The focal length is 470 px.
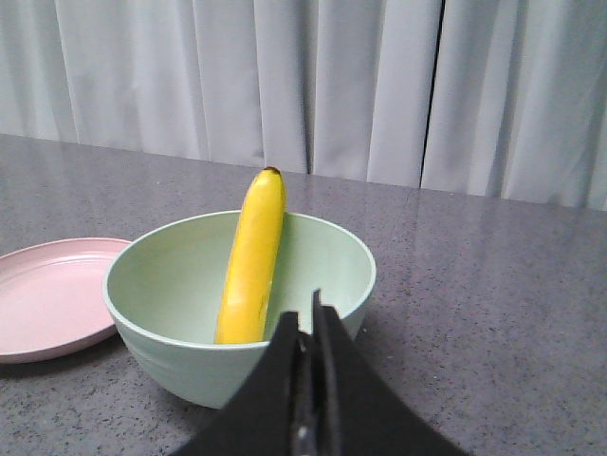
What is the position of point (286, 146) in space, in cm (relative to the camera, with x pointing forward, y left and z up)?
(83.4, 2.5, 12.6)

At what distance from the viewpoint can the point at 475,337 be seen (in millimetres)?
427

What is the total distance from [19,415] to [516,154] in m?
0.69

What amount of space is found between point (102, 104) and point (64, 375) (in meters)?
0.69

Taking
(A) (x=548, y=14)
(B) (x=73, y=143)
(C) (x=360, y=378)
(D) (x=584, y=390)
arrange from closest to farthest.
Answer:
(C) (x=360, y=378)
(D) (x=584, y=390)
(A) (x=548, y=14)
(B) (x=73, y=143)

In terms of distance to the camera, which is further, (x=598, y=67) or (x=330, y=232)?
(x=598, y=67)

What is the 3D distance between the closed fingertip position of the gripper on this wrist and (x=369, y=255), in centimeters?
25.3

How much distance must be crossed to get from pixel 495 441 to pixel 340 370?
0.30m

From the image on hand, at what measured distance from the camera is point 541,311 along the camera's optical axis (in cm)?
46.7

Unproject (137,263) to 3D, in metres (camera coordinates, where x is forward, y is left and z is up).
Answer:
(0.381, 0.132, -0.038)

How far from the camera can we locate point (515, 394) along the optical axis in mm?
364

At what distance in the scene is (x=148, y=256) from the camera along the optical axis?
0.39 metres

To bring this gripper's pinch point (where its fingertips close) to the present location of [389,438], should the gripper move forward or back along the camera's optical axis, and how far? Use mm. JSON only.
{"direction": "back", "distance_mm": 52}

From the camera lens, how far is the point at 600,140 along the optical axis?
2.211 feet

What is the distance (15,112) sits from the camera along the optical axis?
1038 mm

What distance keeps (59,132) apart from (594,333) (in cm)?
102.0

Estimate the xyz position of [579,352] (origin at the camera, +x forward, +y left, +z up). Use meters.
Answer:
(0.410, -0.242, -0.118)

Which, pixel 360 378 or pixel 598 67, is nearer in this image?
pixel 360 378

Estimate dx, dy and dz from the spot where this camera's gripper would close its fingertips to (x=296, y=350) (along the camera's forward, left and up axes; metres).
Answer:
(-0.023, 0.004, 0.005)

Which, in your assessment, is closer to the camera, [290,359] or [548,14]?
[290,359]

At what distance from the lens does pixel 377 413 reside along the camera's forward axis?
7.1cm

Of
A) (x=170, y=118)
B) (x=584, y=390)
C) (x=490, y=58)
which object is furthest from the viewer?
(x=170, y=118)

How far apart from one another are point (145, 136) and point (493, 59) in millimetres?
647

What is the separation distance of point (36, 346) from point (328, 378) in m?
0.40

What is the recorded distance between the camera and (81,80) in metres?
0.93

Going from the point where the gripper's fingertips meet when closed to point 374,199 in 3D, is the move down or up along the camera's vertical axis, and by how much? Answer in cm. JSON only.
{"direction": "up", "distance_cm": 6.0}

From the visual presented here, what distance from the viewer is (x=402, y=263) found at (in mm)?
551
